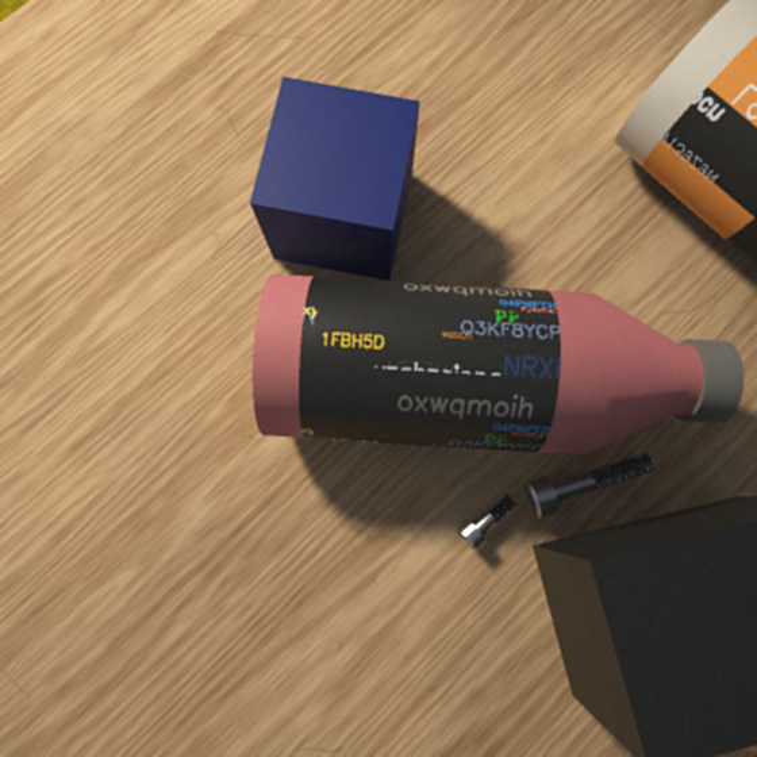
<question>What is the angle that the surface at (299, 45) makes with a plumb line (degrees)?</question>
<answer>90</answer>
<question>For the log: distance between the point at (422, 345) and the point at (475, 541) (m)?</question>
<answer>0.08</answer>
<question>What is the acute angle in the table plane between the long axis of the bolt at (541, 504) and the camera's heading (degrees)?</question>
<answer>73</answer>
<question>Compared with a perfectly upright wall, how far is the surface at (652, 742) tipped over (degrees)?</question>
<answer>90</answer>
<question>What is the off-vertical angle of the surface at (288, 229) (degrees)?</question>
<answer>0</answer>
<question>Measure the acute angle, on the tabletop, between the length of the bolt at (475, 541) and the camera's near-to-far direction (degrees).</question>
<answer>50</answer>
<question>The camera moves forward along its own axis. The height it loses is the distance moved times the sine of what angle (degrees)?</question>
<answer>79</answer>
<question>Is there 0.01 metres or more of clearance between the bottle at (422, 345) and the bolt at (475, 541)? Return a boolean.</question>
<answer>True</answer>
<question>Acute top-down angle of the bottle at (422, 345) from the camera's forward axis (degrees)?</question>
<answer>87</answer>
